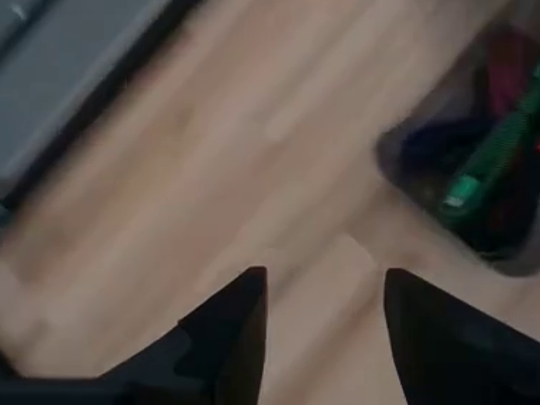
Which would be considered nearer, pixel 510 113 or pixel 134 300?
pixel 510 113

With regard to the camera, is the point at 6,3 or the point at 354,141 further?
the point at 6,3

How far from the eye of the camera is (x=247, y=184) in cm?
42.4

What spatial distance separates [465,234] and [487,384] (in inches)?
11.69

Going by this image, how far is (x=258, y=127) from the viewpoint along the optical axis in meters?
0.429

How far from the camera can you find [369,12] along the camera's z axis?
1.379 ft

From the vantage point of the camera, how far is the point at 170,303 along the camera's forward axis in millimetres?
424

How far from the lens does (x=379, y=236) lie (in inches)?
15.37

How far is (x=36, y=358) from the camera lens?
1.465ft

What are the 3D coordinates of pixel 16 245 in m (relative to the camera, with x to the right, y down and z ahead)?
(-0.252, 0.044, 0.468)

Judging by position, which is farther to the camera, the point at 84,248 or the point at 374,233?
the point at 84,248

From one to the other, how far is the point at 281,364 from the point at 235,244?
112mm

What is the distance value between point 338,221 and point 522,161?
0.151 meters

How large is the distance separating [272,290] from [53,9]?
1.547 meters

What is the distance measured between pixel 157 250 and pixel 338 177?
180mm

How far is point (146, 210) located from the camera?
442mm

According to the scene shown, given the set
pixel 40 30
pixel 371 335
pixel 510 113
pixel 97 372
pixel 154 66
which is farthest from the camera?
pixel 40 30

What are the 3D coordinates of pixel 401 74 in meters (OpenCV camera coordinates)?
(0.116, -0.113, 0.406)

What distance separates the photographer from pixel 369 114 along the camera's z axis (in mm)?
407

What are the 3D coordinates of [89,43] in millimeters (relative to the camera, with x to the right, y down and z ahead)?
(-581, -512, 1519)

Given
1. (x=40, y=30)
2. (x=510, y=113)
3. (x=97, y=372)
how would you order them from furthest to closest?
(x=40, y=30), (x=97, y=372), (x=510, y=113)

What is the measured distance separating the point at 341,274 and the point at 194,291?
0.439 feet

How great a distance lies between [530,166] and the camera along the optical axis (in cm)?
32.5
